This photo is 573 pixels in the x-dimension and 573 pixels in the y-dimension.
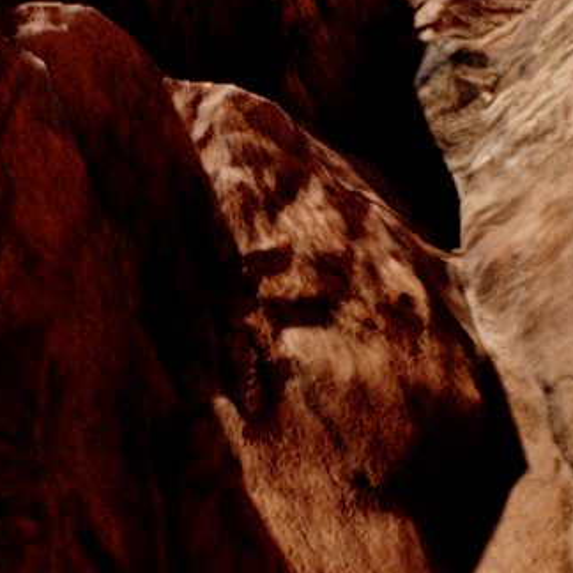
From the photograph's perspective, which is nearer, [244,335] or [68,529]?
[68,529]

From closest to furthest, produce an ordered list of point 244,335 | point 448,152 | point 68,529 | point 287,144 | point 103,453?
point 68,529 → point 103,453 → point 244,335 → point 287,144 → point 448,152

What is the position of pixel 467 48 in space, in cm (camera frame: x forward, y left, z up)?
(1425, -433, 584)

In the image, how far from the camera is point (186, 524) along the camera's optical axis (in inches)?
218

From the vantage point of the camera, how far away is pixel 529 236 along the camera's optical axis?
360 inches

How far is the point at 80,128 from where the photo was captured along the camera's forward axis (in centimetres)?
799

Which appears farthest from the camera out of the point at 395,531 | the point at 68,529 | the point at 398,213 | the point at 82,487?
the point at 398,213

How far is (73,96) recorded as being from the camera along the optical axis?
7.83 m

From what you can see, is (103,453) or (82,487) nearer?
(82,487)

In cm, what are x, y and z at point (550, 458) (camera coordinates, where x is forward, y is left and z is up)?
(693, -292, -192)

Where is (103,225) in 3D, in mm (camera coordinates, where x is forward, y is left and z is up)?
(6816, 2309, 774)

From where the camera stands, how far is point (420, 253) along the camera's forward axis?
9.55 m

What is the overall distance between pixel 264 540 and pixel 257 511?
0.28 metres

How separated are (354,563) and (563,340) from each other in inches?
157

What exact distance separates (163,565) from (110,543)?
572 millimetres

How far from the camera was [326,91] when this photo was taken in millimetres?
14319

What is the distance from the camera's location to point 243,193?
8226 mm

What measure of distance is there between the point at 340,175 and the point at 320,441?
17.8 feet

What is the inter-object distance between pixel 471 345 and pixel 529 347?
0.79 m

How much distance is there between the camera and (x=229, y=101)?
9.54m

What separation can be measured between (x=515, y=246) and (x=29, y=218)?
23.7ft

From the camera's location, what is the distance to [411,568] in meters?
5.81

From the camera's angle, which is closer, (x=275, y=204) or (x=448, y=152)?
(x=275, y=204)
